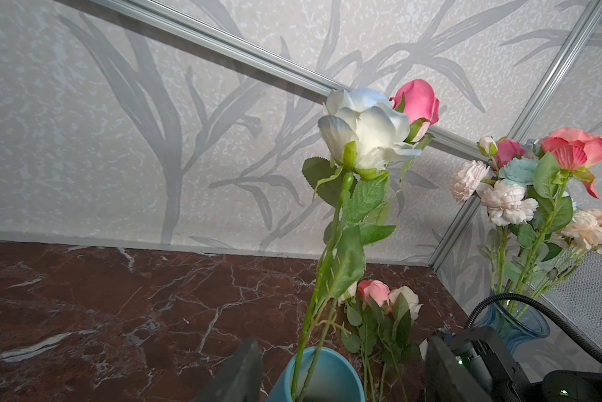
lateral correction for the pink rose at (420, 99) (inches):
right: 3
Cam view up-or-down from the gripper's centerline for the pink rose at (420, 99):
up
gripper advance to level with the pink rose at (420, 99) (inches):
9
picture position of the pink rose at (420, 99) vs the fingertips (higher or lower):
higher
